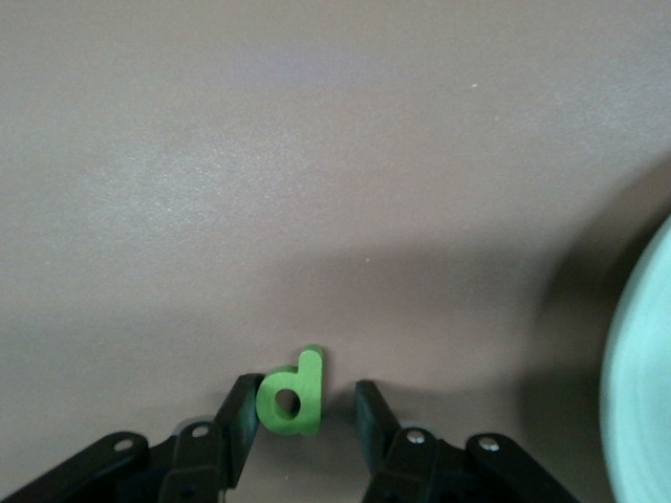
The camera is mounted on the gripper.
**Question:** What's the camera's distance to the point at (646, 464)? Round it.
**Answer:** Close to 14cm.

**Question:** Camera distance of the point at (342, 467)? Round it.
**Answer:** 16cm, roughly.

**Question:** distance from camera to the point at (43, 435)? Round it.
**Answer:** Approximately 16cm.

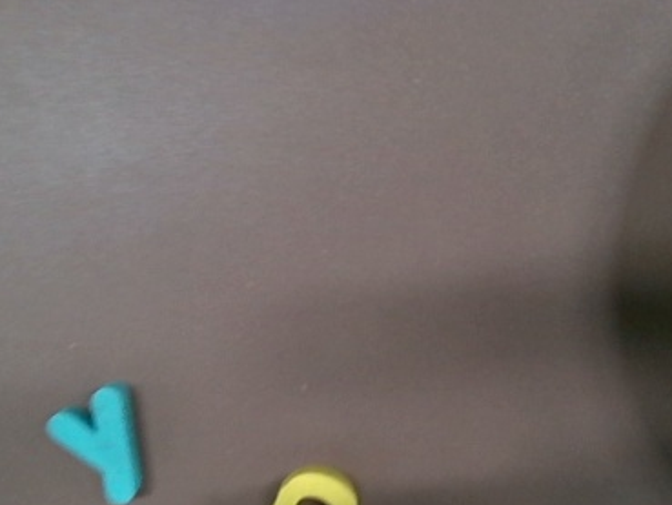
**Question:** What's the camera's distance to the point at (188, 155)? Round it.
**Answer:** Close to 20cm.

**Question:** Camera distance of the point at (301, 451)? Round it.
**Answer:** 21cm, roughly.

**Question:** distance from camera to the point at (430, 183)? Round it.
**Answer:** Approximately 20cm.

